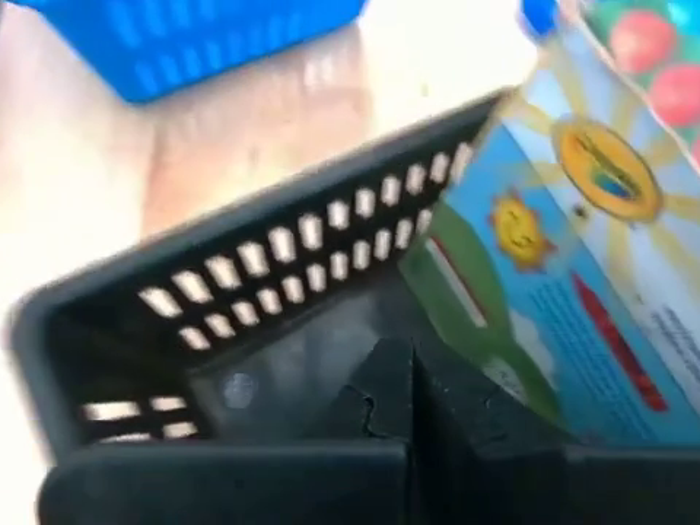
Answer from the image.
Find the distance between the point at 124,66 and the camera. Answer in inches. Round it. Approx. 5 inches.
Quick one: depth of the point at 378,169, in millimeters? Approx. 100 millimeters.
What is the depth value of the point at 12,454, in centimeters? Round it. Approx. 12 centimeters.
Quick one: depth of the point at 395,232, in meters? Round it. Approx. 0.13 meters.
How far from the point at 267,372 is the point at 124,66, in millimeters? Approx. 94 millimeters.
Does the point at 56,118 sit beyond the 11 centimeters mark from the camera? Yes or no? Yes.
